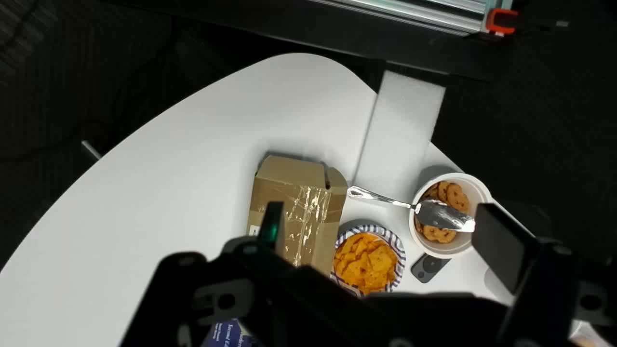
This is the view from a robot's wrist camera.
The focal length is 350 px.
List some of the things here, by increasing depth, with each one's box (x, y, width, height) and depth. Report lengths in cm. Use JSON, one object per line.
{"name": "cardboard box", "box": [247, 155, 101, 121], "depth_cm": 55.9}
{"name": "metal spoon", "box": [347, 186, 128, 46], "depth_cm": 58.9}
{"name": "white foam block", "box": [354, 71, 91, 130], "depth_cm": 61.1}
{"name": "white bowl", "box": [409, 173, 84, 86], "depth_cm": 62.5}
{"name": "brown cookie", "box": [438, 181, 12, 21], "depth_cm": 62.7}
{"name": "patterned paper bowl", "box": [330, 224, 76, 73], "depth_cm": 63.3}
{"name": "brown cookie", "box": [446, 184, 23, 30], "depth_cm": 63.5}
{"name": "brown cookie", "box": [423, 226, 17, 15], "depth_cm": 63.9}
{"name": "brown cookie", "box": [436, 229, 20, 14], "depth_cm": 64.2}
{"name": "orange chip", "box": [368, 245, 24, 29], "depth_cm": 64.5}
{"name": "orange chip", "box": [364, 270, 24, 19], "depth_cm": 65.3}
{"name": "black smartphone", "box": [411, 254, 39, 29], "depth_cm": 68.0}

